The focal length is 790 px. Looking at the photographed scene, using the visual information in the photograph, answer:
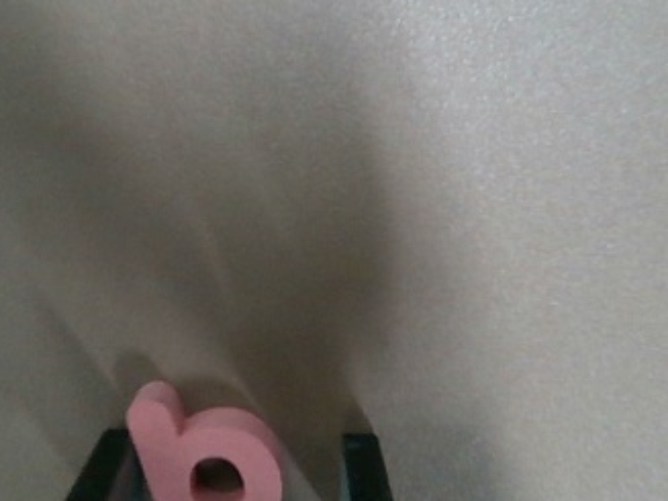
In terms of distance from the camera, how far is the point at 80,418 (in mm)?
155

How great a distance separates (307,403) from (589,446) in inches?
2.21

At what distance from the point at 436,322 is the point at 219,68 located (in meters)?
0.062

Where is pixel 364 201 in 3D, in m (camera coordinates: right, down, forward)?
(0.005, -0.009, 0.147)

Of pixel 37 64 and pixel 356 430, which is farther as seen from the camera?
pixel 356 430

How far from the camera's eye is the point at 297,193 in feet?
0.478

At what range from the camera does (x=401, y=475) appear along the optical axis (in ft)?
0.530

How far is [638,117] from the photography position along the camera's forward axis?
146 millimetres

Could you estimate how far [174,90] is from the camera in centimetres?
14.0

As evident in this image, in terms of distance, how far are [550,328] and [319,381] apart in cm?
4.5

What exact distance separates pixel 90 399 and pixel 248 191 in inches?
2.02

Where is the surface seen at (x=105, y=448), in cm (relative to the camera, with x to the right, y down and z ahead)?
(-4.3, 3.7, 15.1)

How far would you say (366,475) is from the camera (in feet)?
0.475

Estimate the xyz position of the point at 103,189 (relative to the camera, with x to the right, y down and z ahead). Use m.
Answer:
(-0.043, -0.011, 0.144)

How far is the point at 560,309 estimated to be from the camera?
0.506ft

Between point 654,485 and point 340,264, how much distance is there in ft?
0.254

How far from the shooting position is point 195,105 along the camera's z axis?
0.462ft

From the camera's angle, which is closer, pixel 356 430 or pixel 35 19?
pixel 35 19

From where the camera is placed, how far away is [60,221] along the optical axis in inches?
5.70
